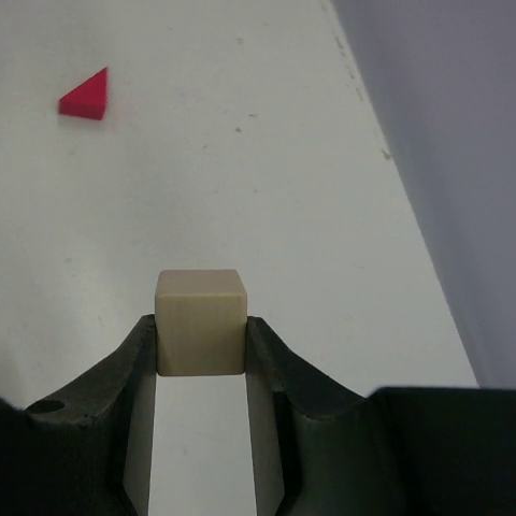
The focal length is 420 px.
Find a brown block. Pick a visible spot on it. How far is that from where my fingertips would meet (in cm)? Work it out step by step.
Where the fingertips would meet: at (205, 315), depth ≈ 14.9 cm
Brown block: at (199, 303), depth ≈ 13.4 cm
Forward = object depth − fingertip depth = 13.4 − 14.9 = -1.5 cm
Right of the fingertips ≈ -0.2 cm
Down from the fingertips ≈ -0.6 cm
Distance = √(forward² + right² + down²) = √((-1.5)² + (-0.2)² + (-0.6)²) = 1.6 cm
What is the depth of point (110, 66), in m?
0.41
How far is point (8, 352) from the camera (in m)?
0.36
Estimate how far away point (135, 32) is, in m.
0.43
